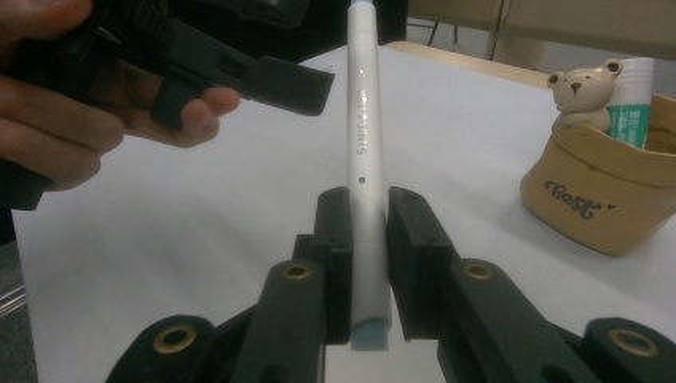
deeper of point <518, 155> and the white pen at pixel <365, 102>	point <518, 155>
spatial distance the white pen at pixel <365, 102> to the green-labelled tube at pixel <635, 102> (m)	0.179
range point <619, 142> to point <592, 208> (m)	0.043
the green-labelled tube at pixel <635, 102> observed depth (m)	0.193
